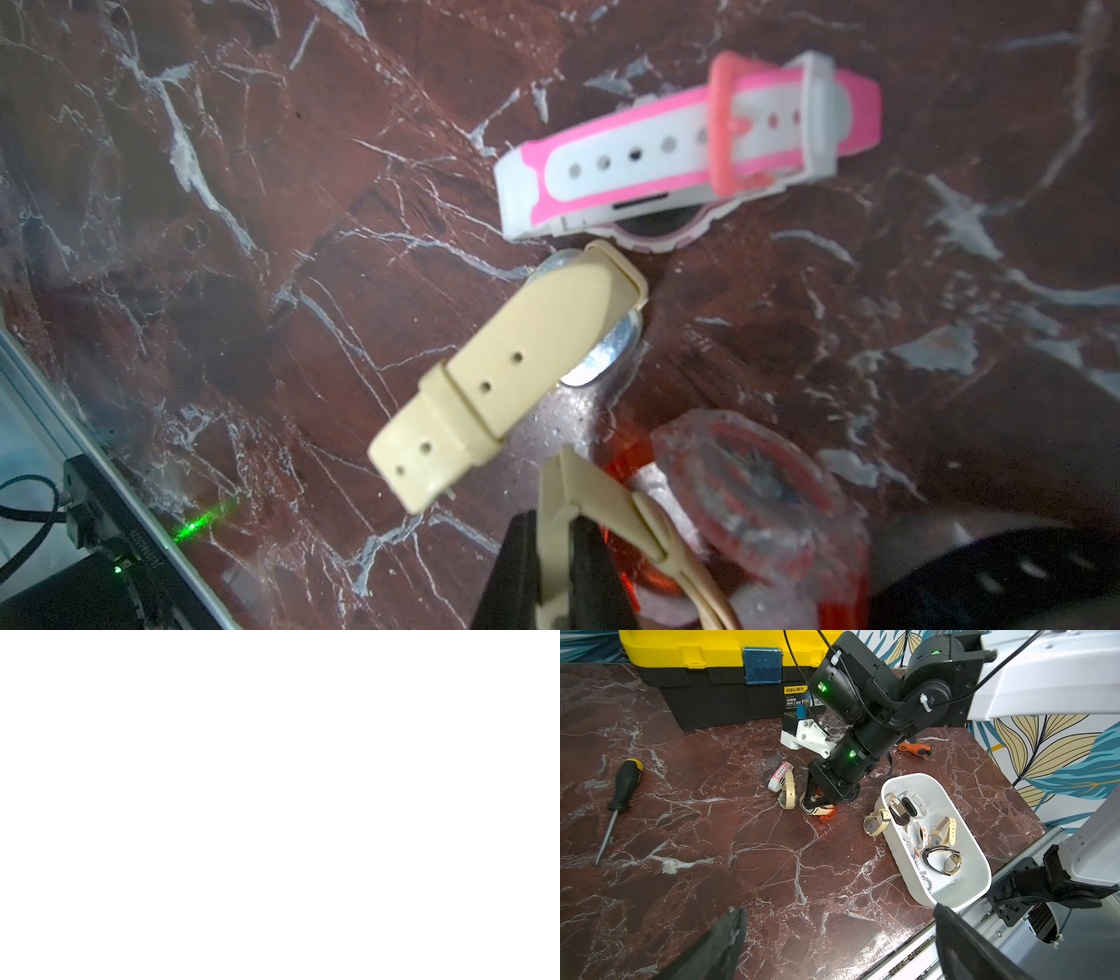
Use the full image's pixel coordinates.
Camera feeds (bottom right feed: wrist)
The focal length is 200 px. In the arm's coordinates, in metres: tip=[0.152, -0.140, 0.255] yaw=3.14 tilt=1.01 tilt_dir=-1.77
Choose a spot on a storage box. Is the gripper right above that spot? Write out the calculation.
Storage box: pixel (965, 883)
Where the gripper would land: (791, 918)
Error right in the picture ≈ 0.333 m
Error up in the picture ≈ 0.056 m
Picture right, in the arm's axes = (cos(yaw), sin(yaw)) = (cos(3.14), sin(3.14)) = (-1.000, 0.002)
Picture up, in the arm's axes = (-sin(yaw), cos(yaw)) = (-0.002, -1.000)
Move = error right × picture right + error up × picture up = 0.333 × (-1.000, 0.002) + 0.056 × (-0.002, -1.000) = (-0.333, -0.055) m
Goal = tip + move = (0.152, -0.140) + (-0.333, -0.055) = (-0.181, -0.195) m
Distance to move = √((-0.333)² + (-0.055)²) = 0.338 m
Lined up (within 0.02 m)? 0.338 ≥ 0.02, so no
